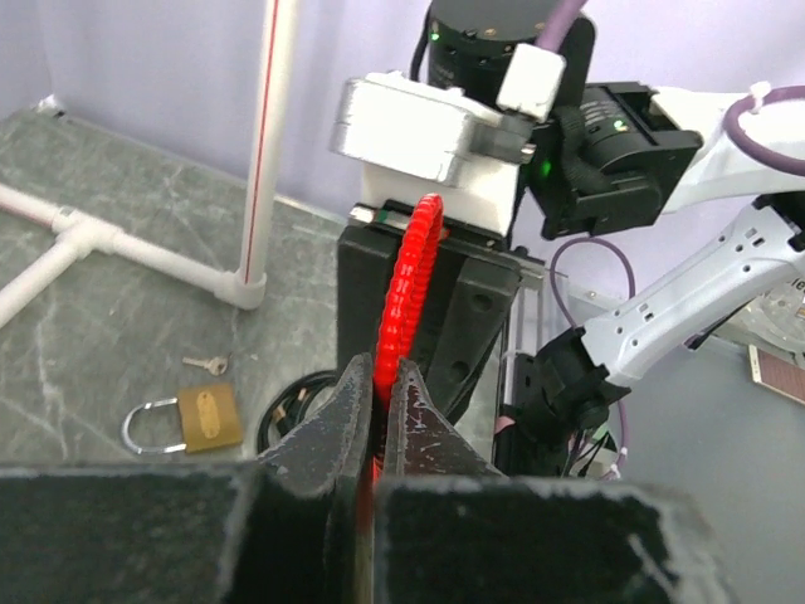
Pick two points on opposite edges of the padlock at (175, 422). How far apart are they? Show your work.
Actual size ≈ 10.3 cm
Opposite edges: (120, 432), (237, 412)
Size in the image = sqrt((237 - 120)^2 + (432 - 412)^2) = 119 px
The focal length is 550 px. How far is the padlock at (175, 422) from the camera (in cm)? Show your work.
Distance from the camera = focal length * actual size / size in the image = 550 * 10.3 / 119 = 47.6 cm
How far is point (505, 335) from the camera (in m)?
0.736
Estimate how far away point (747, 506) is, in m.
0.663
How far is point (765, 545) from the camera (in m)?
0.633
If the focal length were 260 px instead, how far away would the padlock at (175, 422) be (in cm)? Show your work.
Distance from the camera = focal length * actual size / size in the image = 260 * 10.3 / 119 = 22.5 cm
